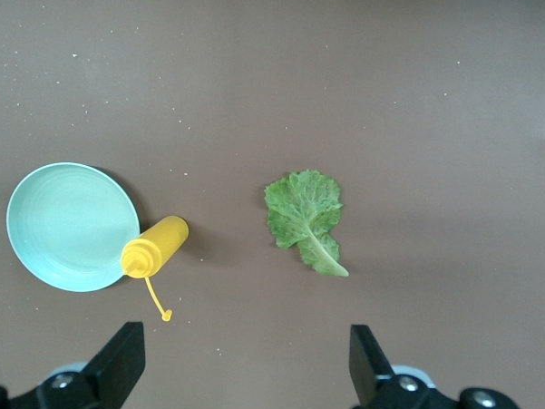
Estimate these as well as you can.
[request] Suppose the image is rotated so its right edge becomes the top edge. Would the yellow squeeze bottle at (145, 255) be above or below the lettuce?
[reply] below
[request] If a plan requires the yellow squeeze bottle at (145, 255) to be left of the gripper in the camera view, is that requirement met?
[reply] yes
